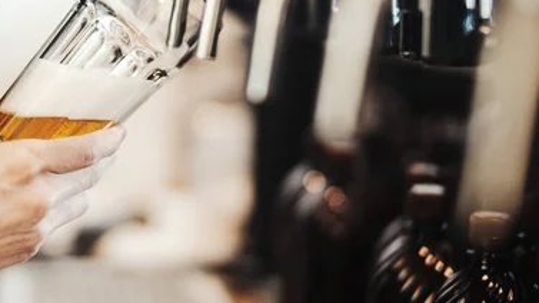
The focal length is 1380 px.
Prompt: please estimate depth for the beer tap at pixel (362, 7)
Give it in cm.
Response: 58.7 centimeters.

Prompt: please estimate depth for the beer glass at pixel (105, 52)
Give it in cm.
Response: 68.4 centimeters.

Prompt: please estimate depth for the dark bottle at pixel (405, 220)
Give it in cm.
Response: 78.0 centimeters.

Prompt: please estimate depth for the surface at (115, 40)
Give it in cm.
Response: 68.4 centimeters.

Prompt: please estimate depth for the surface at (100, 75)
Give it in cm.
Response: 68.1 centimeters.

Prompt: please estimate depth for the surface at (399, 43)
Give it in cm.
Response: 62.4 centimeters.

